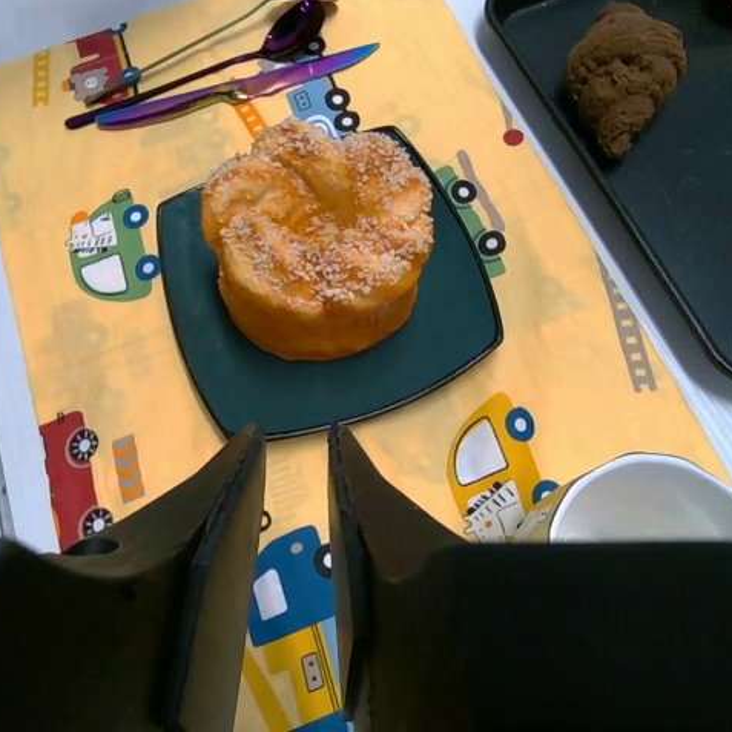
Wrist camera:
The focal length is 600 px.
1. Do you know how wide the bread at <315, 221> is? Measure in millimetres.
113 millimetres
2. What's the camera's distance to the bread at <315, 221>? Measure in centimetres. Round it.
33 centimetres
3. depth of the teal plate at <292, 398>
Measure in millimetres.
342 millimetres
